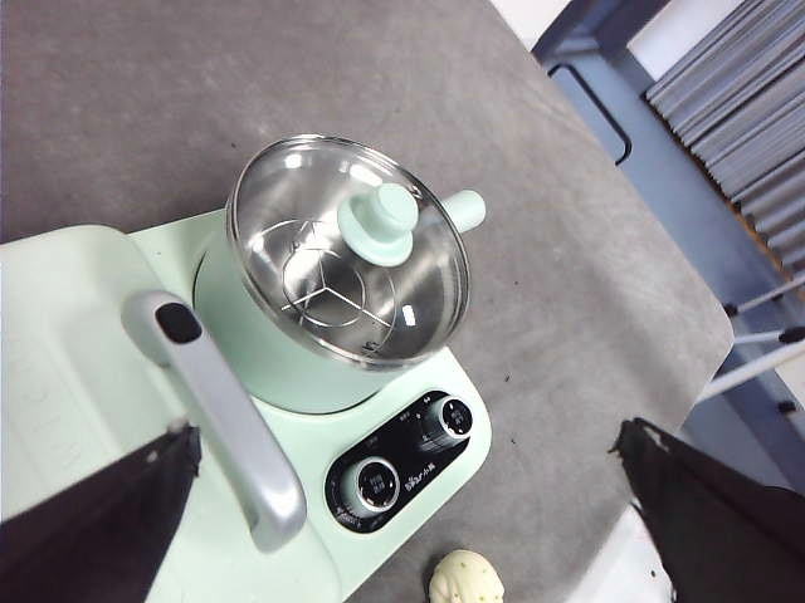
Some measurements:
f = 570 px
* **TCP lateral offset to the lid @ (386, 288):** left by 18 mm
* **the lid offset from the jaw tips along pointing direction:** 248 mm
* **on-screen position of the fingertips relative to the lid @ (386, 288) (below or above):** below
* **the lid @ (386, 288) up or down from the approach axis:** down
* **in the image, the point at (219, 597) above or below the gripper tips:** below
